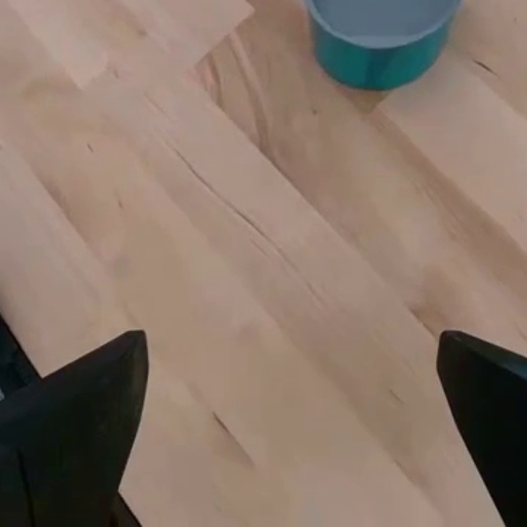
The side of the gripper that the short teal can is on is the right.
